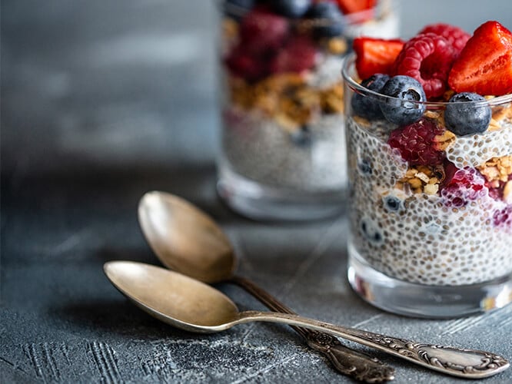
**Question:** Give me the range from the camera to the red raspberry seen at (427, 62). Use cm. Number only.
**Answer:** 43.4

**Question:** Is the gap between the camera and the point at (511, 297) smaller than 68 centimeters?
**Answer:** Yes.

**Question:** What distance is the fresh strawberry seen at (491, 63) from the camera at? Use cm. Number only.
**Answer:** 41.9

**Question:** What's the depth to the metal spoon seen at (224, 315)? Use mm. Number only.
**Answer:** 436

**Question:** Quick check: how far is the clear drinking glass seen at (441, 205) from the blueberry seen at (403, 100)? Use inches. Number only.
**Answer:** 1.5

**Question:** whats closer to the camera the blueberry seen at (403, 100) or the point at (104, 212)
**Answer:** blueberry seen at (403, 100)

